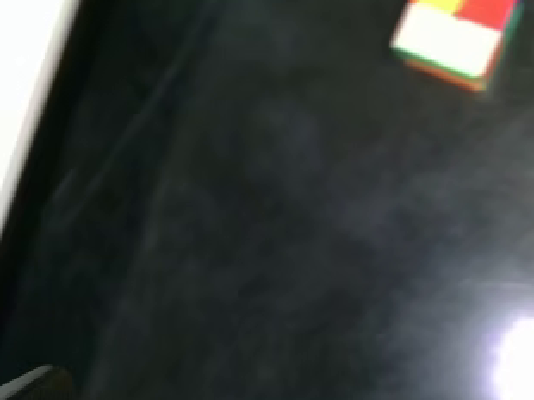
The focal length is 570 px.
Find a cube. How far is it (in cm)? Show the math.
Position in the image: (460, 14)
Endpoints: (409, 2), (504, 42)
Size in the image = √((504 - 409)² + (42 - 2)²) = 103 px
True size ≈ 5.4 cm
Distance from the camera = focal length × true size / size in the image = 570 × 5.4 / 103 = 29.9 cm
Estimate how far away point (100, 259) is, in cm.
41.3
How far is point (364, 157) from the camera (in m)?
0.36
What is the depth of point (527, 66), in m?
0.33
